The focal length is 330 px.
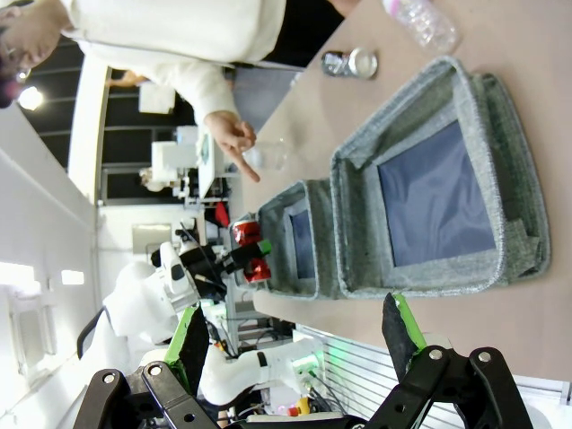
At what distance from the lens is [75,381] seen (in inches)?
111.57

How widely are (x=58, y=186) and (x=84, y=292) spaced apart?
1.65m

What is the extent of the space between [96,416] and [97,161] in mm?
6016

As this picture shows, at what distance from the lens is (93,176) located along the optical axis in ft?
16.39

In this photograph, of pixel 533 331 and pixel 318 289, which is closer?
pixel 533 331

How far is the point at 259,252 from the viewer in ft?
1.97

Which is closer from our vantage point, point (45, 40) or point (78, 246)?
point (45, 40)

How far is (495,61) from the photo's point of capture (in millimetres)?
282

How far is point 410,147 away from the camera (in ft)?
1.38

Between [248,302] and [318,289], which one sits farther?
[248,302]

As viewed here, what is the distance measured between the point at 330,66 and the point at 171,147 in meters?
5.39

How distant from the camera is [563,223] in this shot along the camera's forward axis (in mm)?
227

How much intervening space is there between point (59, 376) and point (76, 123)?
4253mm

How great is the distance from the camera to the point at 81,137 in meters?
4.87

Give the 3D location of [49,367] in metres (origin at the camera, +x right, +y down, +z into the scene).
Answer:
(-2.279, 1.461, 2.315)

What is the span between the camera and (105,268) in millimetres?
5074

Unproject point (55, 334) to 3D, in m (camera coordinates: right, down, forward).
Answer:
(-2.428, 1.245, 2.675)

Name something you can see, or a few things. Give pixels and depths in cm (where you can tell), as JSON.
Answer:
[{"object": "clear cup", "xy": [267, 153]}, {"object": "crushed dark can", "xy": [349, 63], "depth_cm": 46.9}, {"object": "small clear bottle", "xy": [420, 21]}]
